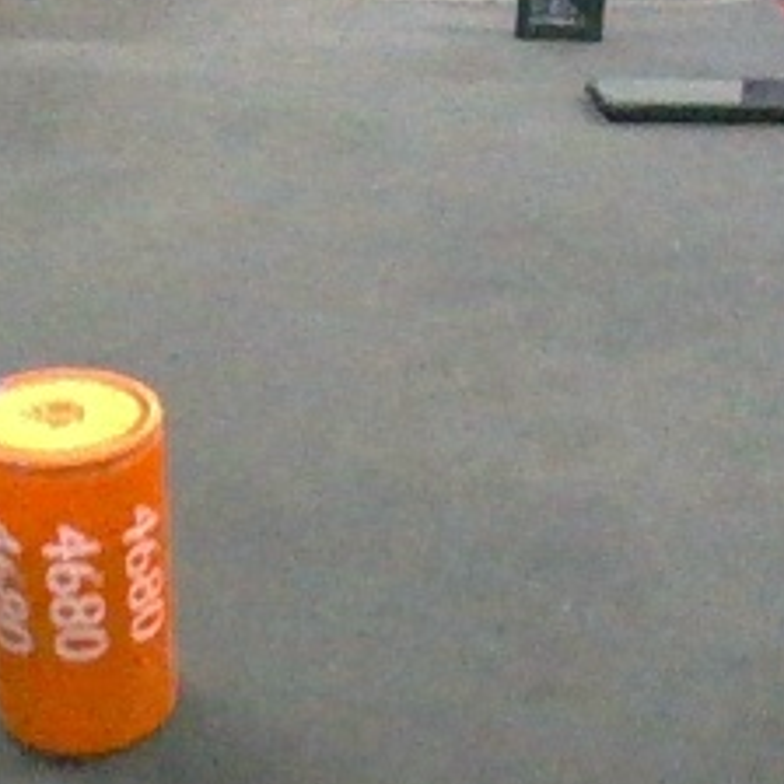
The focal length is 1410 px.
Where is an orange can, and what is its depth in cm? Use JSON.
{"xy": [61, 446], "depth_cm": 30.0}
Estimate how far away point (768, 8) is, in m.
1.356
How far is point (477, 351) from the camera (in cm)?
57.2
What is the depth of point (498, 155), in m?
0.856
